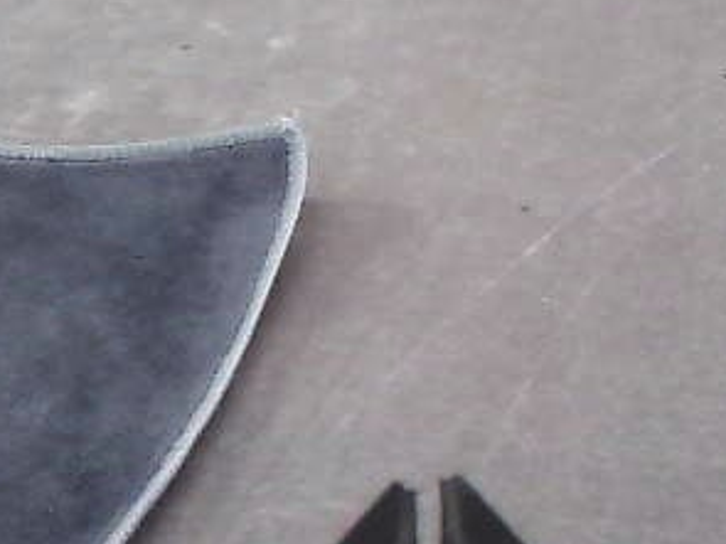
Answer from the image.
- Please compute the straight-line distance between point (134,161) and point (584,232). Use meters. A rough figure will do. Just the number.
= 0.16
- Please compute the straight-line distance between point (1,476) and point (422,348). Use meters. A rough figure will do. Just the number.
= 0.11
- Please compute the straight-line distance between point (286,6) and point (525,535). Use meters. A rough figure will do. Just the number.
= 0.32
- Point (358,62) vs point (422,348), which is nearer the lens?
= point (422,348)
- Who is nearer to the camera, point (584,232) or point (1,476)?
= point (1,476)
